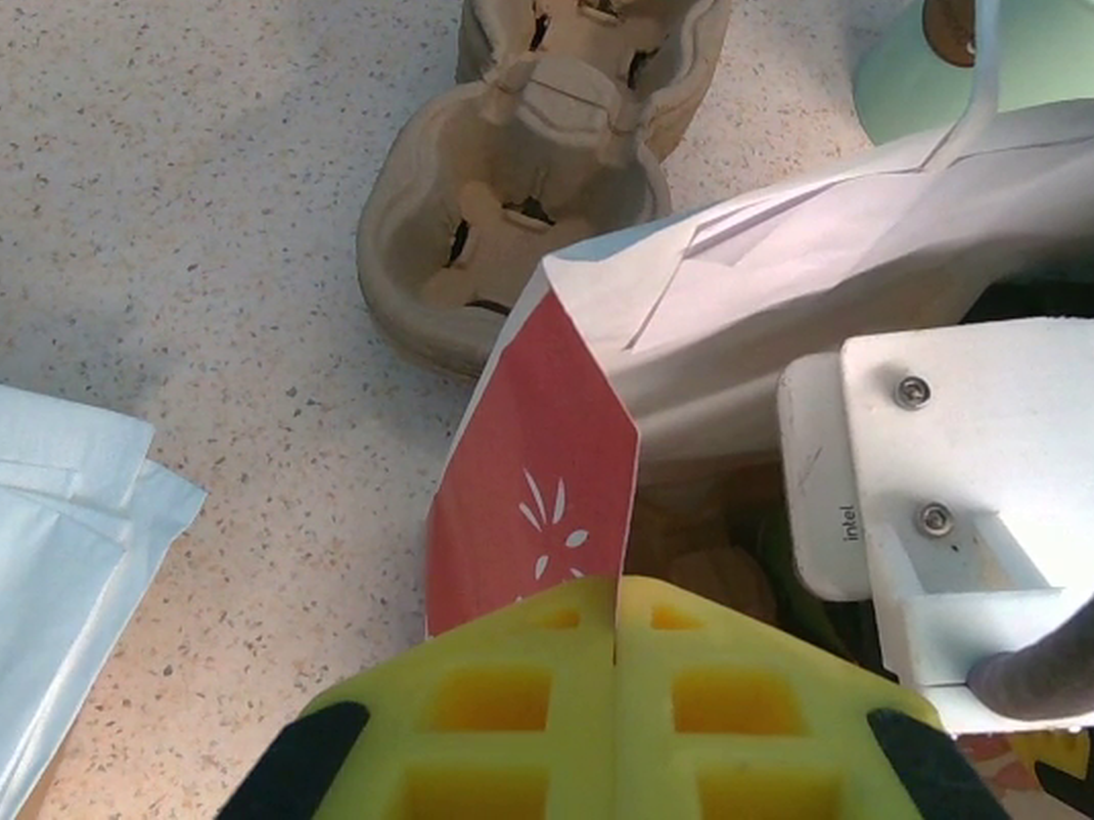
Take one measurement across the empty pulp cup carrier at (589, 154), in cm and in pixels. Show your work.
Physical span ~ 8.8 cm
Endpoints: (447, 92), (667, 188)
Apparent span = sqrt((667 - 447)**2 + (188 - 92)**2) = 240 px
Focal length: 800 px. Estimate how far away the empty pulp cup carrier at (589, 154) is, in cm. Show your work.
Depth = focal length * physical span / apparent span = 800 * 8.8 / 240 = 29.3 cm
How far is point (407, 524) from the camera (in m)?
0.32
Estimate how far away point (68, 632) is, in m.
0.22
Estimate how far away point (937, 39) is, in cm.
39.4
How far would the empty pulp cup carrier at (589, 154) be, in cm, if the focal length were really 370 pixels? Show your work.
Depth = focal length * physical span / apparent span = 370 * 8.8 / 240 = 13.6 cm
